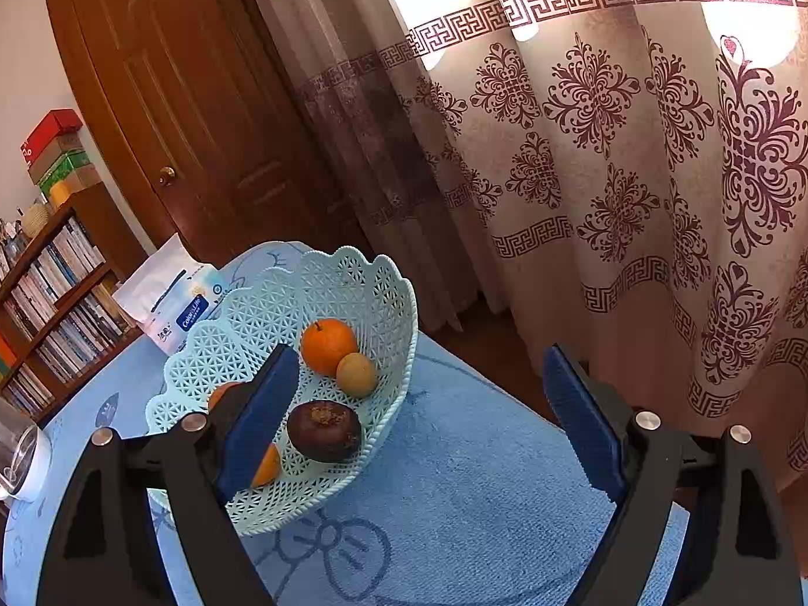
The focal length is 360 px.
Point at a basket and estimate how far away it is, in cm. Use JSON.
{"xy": [355, 290], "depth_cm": 25.8}
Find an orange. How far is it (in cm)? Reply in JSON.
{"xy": [329, 340], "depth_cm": 22.3}
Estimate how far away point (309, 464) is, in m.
0.18
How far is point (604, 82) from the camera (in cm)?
33.7
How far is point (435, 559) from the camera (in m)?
0.12
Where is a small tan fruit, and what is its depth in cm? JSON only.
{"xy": [355, 377], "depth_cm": 20.3}
